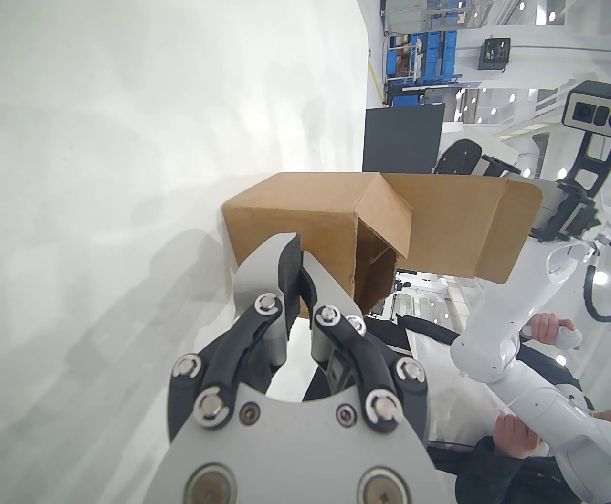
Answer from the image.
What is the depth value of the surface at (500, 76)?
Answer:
That's 4714 millimeters.
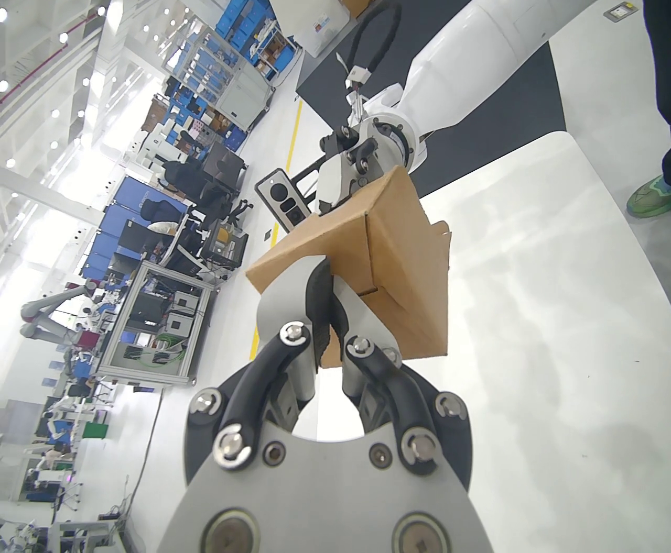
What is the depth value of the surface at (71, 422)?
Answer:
That's 5136 millimeters.
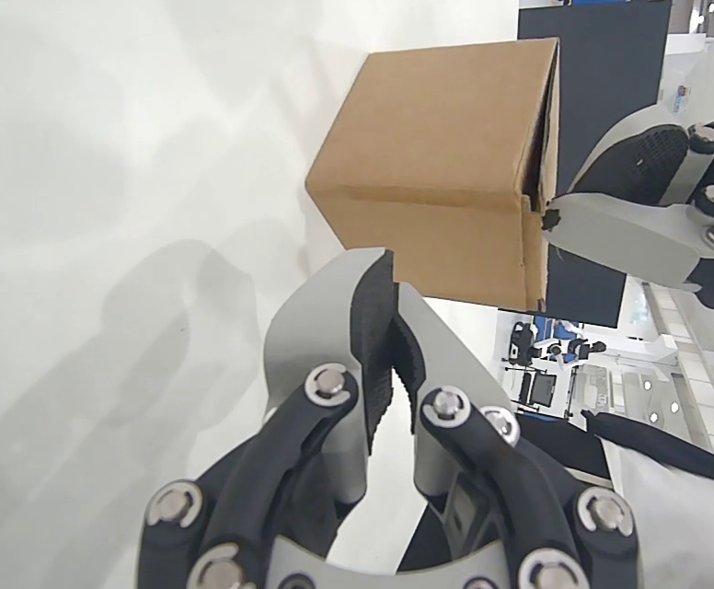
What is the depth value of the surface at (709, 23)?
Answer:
That's 5370 millimeters.
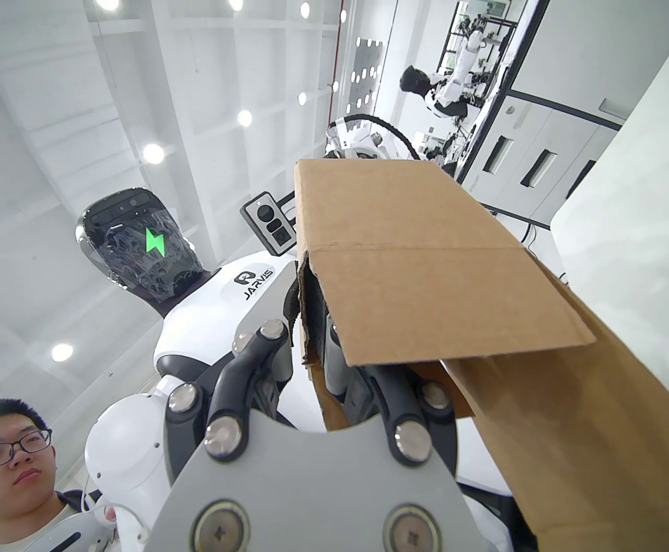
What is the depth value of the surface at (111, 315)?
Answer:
That's 3243 millimeters.
